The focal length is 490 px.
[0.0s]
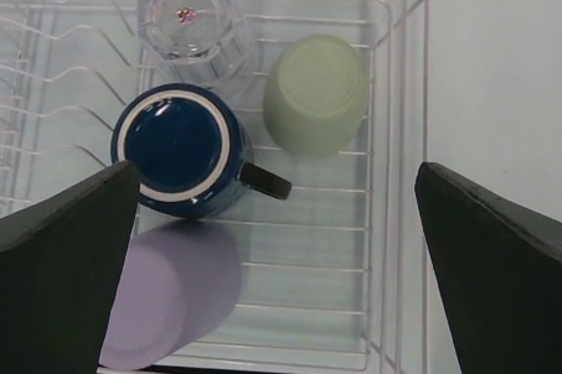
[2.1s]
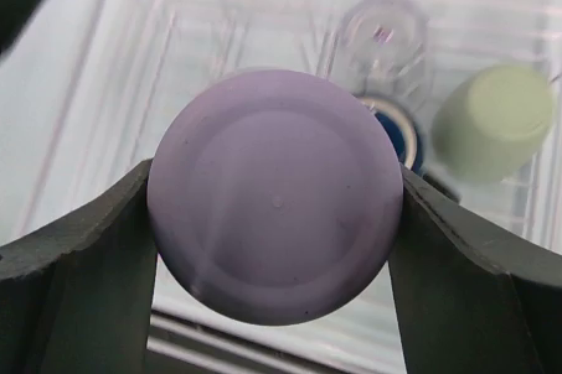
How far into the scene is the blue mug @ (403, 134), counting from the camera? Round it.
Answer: About 33 cm.
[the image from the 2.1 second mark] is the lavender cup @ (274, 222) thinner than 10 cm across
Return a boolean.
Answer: True
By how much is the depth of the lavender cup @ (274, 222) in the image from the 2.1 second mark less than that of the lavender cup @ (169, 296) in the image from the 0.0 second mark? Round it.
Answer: 13 cm.
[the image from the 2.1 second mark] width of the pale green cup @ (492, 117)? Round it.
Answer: About 7 cm.
